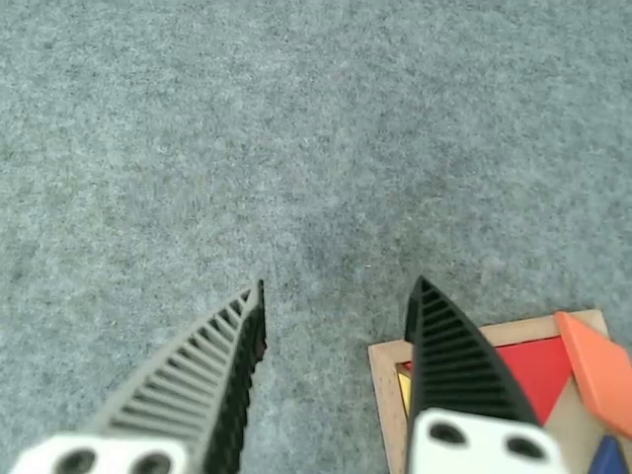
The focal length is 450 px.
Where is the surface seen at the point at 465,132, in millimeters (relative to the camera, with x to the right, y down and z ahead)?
(72, -46, 203)

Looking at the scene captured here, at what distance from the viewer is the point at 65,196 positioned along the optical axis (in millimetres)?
186

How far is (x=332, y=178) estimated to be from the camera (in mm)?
198

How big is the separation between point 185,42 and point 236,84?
2.9 centimetres

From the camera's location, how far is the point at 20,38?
0.621 ft

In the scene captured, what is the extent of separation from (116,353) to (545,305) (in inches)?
7.35

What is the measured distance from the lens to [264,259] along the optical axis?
192mm

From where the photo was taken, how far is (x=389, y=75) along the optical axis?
20.5cm

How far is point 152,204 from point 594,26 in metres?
0.221

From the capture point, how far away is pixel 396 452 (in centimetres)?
18.1

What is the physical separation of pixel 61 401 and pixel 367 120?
17.4 cm

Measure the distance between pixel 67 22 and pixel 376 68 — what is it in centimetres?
13.6

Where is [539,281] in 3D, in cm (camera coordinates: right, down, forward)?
(10.4, 2.1, 20.3)

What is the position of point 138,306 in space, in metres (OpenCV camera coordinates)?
(-0.068, 0.029, 0.182)

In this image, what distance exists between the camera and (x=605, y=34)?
0.698 feet

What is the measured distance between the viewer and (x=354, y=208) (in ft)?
0.641

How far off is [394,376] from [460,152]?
4.03 inches

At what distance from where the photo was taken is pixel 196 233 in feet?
0.625
